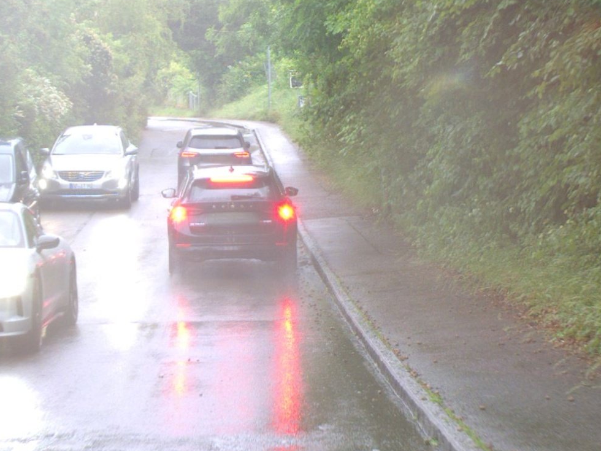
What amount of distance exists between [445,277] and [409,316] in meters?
4.55

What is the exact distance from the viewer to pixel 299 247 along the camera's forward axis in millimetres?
27434

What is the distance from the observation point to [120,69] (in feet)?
191

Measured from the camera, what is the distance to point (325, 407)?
49.7 feet

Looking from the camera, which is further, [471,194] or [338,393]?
[471,194]

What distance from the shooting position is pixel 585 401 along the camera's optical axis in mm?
13792

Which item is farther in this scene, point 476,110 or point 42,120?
point 42,120

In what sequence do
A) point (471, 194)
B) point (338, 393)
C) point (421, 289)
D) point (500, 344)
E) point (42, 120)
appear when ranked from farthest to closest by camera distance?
point (42, 120) > point (471, 194) > point (421, 289) > point (500, 344) > point (338, 393)

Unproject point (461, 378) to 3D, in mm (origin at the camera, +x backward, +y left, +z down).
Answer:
(-15710, -1201, 1130)

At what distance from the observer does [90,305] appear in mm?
22170

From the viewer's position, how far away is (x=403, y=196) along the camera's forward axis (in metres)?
36.9

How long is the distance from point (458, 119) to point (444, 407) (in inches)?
504

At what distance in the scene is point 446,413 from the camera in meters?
13.5

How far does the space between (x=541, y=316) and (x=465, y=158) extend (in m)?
5.34

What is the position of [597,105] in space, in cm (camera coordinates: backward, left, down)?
(-1933, -271, -109)

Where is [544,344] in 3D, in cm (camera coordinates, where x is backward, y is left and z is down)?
(-1769, -204, 99)

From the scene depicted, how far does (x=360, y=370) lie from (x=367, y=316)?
4.39m

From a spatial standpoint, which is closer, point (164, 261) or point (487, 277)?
point (487, 277)

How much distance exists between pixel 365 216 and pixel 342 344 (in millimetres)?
18595

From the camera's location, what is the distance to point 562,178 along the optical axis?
21.6 m

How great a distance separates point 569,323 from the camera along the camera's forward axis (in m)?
19.3

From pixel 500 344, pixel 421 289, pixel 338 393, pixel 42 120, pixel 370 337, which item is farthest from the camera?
pixel 42 120

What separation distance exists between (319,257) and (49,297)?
372 inches
